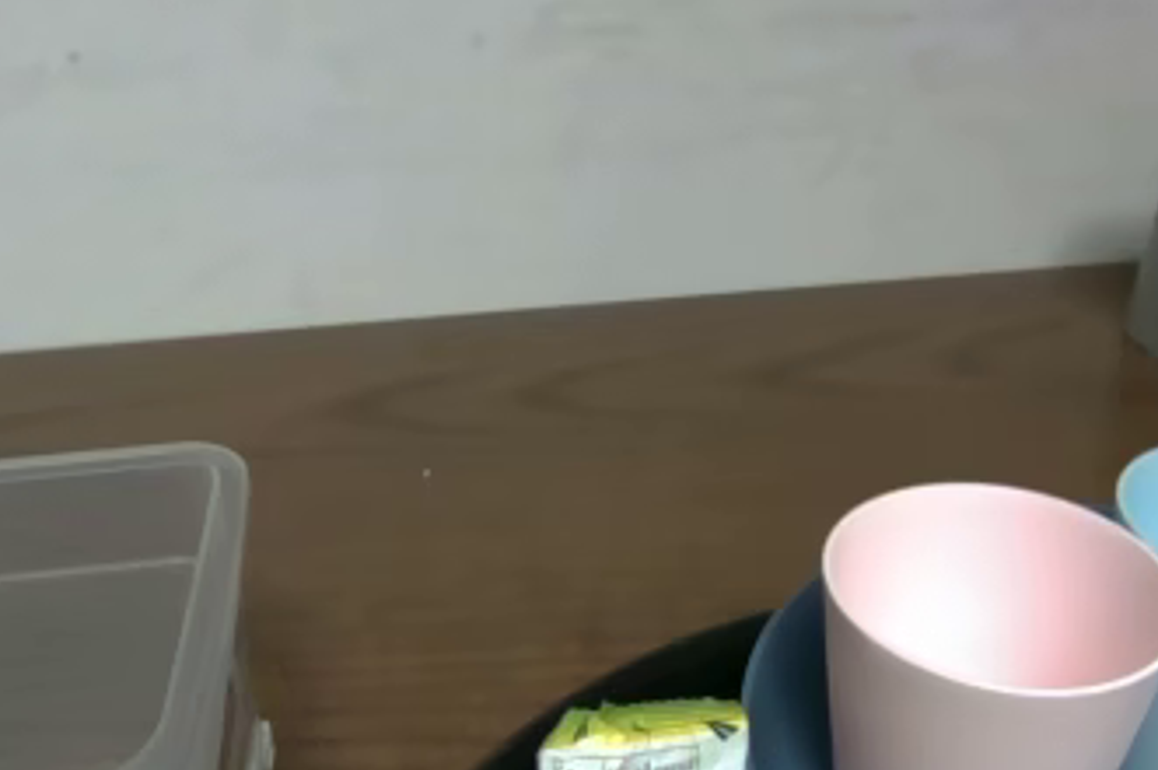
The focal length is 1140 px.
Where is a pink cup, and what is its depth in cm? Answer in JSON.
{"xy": [1005, 617], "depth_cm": 28.5}
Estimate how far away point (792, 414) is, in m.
0.505
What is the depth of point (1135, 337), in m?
0.557
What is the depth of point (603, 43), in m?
0.548
